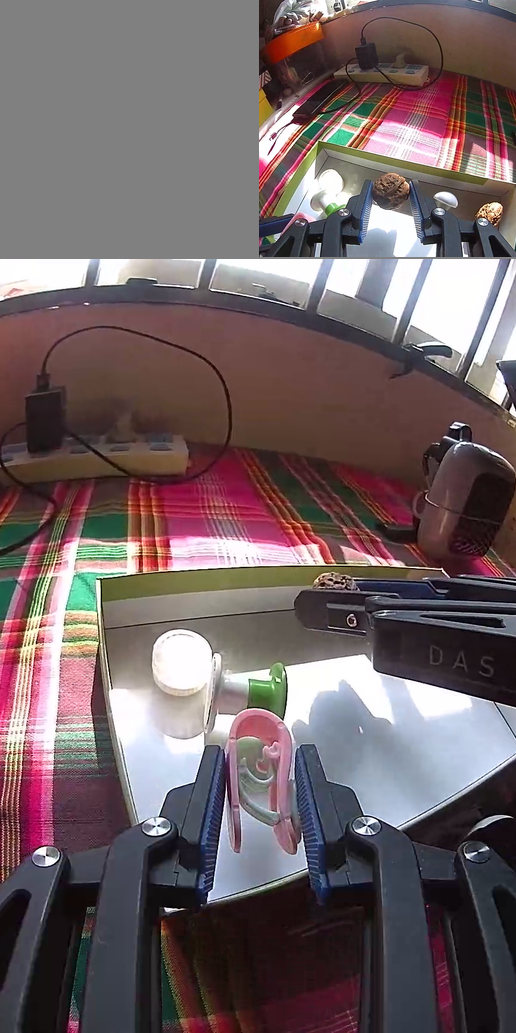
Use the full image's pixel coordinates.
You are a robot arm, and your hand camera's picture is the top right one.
- Which is the far one, the dark brown walnut at (x=390, y=191) or the dark phone at (x=319, y=102)?
- Of the dark brown walnut at (x=390, y=191) and the dark phone at (x=319, y=102), the camera is farther from the dark phone.
- What's the depth of the plaid cloth at (x=414, y=121) in this frame?
- The estimated depth of the plaid cloth at (x=414, y=121) from the camera is 0.225 meters.
- Exceeds 0.059 meters in width: the dark brown walnut at (x=390, y=191)?
- No.
- Work out how far the plaid cloth at (x=414, y=121) is from the dark brown walnut at (x=390, y=191).
- In the real scene, the plaid cloth at (x=414, y=121) and the dark brown walnut at (x=390, y=191) are separated by 0.145 meters, point to point.
- The power strip at (x=402, y=78) — depth?
- The power strip at (x=402, y=78) has a depth from the camera of 0.294 meters.
- how far is it the small white mushroom-shaped knob at (x=446, y=199) to the dark phone at (x=319, y=102)
- The distance separating the small white mushroom-shaped knob at (x=446, y=199) and the dark phone at (x=319, y=102) is roughly 0.306 meters.
